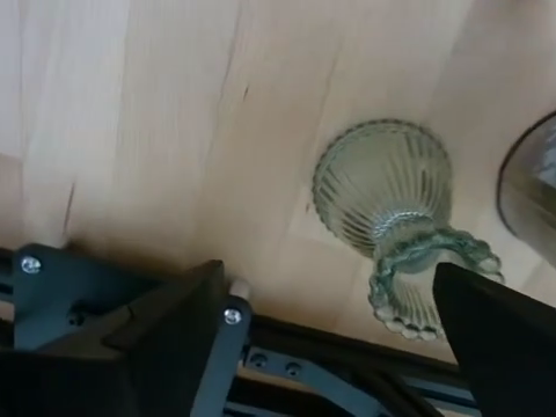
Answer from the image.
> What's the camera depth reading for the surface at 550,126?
16.9 centimetres
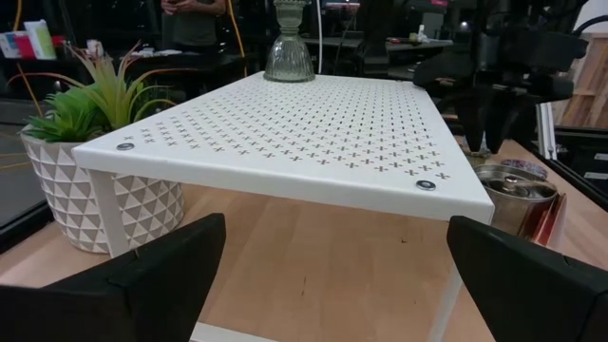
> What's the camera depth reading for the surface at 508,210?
28.1 centimetres
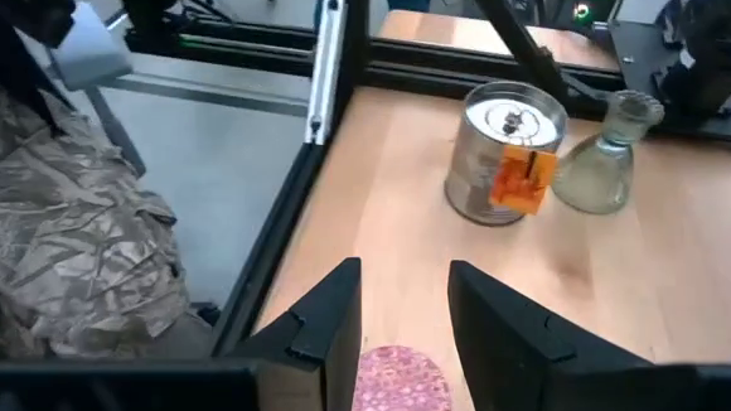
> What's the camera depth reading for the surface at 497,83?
31.9 centimetres
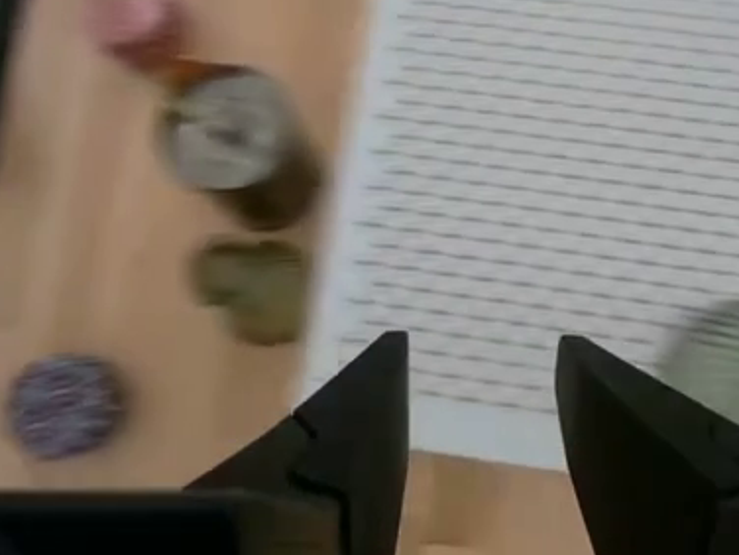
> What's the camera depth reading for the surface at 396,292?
26.3 centimetres
